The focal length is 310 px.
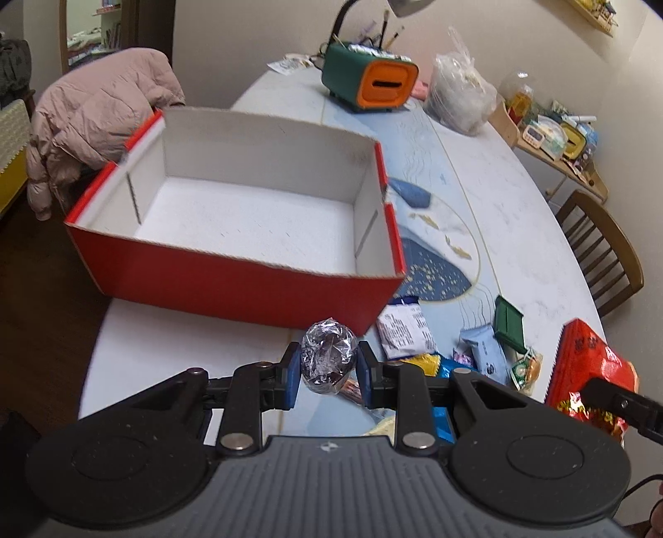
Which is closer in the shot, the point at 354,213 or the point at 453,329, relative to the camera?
the point at 453,329

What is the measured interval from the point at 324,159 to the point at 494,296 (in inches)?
11.63

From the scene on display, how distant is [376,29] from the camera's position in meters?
0.53

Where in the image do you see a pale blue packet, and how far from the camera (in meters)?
(484, 351), 0.305 meters

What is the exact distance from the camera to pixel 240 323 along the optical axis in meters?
0.28

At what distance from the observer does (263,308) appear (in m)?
0.26

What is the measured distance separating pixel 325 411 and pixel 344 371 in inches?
5.56

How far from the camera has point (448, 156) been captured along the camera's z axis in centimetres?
61.1

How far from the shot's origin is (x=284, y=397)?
97mm

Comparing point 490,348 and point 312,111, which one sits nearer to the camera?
point 490,348

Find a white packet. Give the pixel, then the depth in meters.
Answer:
(403,331), 0.302 meters

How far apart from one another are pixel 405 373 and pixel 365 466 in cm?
4.8

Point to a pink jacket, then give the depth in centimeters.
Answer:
[95, 120], 58.2 centimeters

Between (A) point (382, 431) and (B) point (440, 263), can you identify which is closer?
(A) point (382, 431)

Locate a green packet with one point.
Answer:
[509, 323]

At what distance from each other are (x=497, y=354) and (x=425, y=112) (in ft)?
2.35

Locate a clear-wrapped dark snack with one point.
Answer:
[328,356]

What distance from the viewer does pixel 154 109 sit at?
787mm

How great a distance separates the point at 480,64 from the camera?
848 millimetres

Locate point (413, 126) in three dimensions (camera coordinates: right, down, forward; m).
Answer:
(0.207, -0.363, 0.669)

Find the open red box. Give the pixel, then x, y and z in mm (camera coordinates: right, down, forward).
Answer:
(232, 285), at (-73, 7, 227)

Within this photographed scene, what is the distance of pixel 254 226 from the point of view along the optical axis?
359 millimetres

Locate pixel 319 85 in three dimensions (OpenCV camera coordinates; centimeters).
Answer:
(-2.4, -49.5, 69.7)
